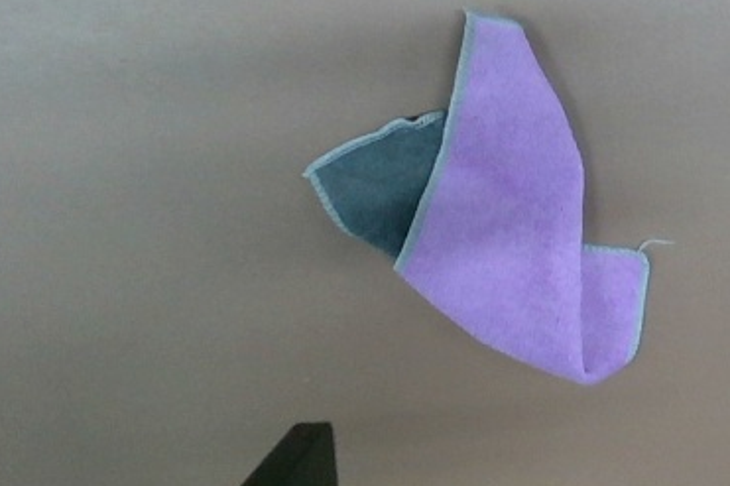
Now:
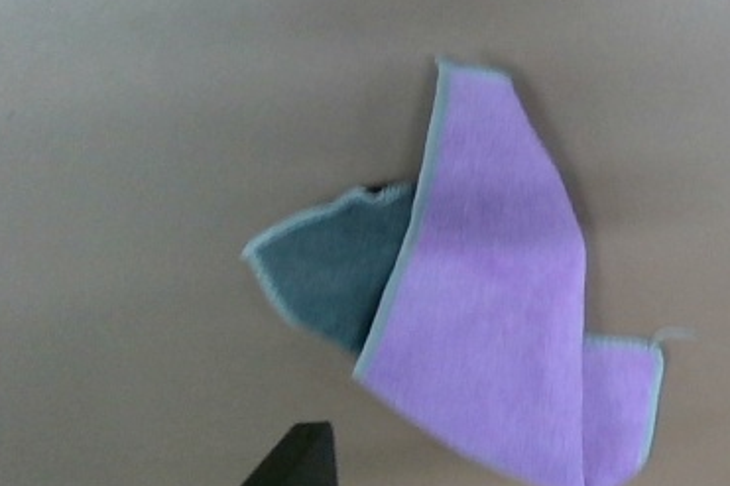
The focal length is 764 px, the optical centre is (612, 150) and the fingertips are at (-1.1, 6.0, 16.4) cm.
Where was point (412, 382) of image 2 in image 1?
[441, 278]
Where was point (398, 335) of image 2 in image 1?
[431, 237]
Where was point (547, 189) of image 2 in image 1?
[552, 116]
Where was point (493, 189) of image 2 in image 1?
[509, 113]
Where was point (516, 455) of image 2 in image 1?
[527, 340]
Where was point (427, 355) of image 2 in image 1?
[454, 256]
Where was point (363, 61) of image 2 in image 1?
[405, 14]
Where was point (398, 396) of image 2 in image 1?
[430, 289]
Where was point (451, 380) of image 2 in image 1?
[473, 278]
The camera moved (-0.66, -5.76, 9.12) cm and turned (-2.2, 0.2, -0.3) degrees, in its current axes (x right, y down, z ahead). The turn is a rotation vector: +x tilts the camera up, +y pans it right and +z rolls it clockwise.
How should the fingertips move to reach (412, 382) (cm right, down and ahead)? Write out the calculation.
Same point in image 1: (441, 278)
Lens distortion: small
With the camera's turn undone = (441, 278) rotated by (2.2, -0.2, 0.3) degrees = (439, 247)
Parallax in y = 247 - 382 = -135 px
Pixels from centre = 247 - 150 = 97 px
Depth = (focal length * move down - pixels from centre * move ahead) / parallax = (764 * (-5.76) - 97 * 9.12) / (-135) = (-4400.64 - 884.64) / (-135) = -5285.28 / (-135) = 39.2 cm
Right of the camera = (x - centre x) * depth / focal length = (412 - 612) * 39.2 / 764 = -10.3 cm
Down from the camera = (y - centre y) * depth / focal length = (382 - 150) * 39.2 / 764 = 11.9 cm
From the fingertips = (right, down, depth) - fingertips = (-10.3, 11.9, 39.2) - (-1.1, 6.0, 16.4) = (-9.2, 5.9, 22.8) cm
Between the fingers? no
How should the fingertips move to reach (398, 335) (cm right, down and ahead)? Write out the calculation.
Same point in image 1: (431, 237)
Lens distortion: small
With the camera's turn undone = (431, 237) rotated by (2.2, -0.2, 0.3) degrees = (428, 207)
Parallax in y = 207 - 335 = -128 px
Pixels from centre = 207 - 150 = 57 px
Depth = (focal length * move down - pixels from centre * move ahead) / parallax = (764 * (-5.76) - 57 * 9.12) / (-128) = (-4400.64 - 519.84) / (-128) = -4920.48 / (-128) = 38.4 cm
Right of the camera = (x - centre x) * depth / focal length = (398 - 612) * 38.4 / 764 = -10.8 cm
Down from the camera = (y - centre y) * depth / focal length = (335 - 150) * 38.4 / 764 = 9.3 cm
From the fingertips = (right, down, depth) - fingertips = (-10.8, 9.3, 38.4) - (-1.1, 6.0, 16.4) = (-9.7, 3.3, 22.0) cm
Between the fingers? no
